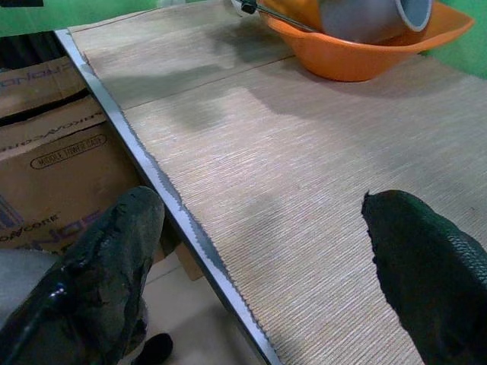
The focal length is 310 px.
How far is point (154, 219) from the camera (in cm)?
9.0
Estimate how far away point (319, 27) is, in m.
0.314
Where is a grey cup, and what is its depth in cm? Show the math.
Pixel: (354, 20)
Edge pixels: (322, 21), (428, 21)
Size in pixels = 428 - 322 = 106 px
True size ≈ 9.1 cm
Depth = focal length × true size / size in pixels = 310 × 9.1 / 106 = 26.6 cm
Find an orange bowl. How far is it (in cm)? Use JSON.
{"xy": [333, 58], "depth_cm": 26.0}
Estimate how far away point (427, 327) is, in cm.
7.0
